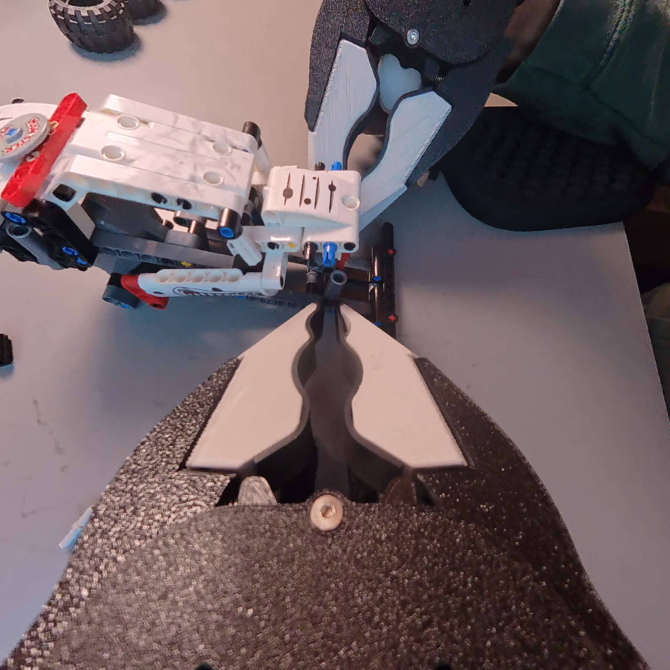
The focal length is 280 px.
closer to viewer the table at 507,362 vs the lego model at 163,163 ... The lego model.
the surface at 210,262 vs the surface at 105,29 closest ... The surface at 210,262.
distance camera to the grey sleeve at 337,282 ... 5.2 in.
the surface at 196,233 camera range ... 5.2 in.
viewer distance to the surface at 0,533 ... 4.8 in.
